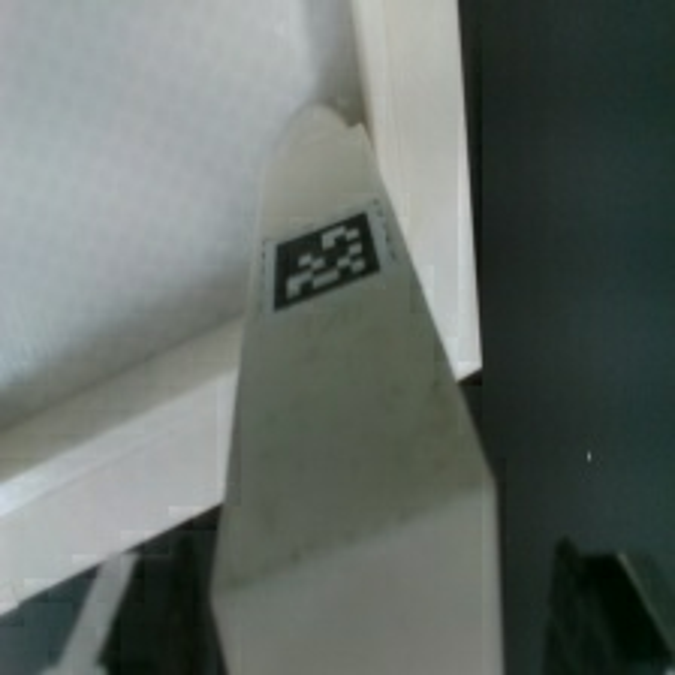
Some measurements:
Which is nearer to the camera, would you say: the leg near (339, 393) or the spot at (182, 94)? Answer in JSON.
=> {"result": "leg near (339, 393)"}
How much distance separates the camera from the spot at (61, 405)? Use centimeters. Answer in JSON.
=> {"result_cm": 18.2}
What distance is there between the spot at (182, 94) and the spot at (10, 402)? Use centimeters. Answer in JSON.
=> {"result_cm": 9.7}
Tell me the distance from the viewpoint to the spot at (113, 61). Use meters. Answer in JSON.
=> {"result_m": 0.161}
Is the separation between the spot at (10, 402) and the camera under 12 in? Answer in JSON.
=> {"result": true}
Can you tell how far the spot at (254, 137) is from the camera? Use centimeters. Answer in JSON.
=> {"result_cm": 17.1}
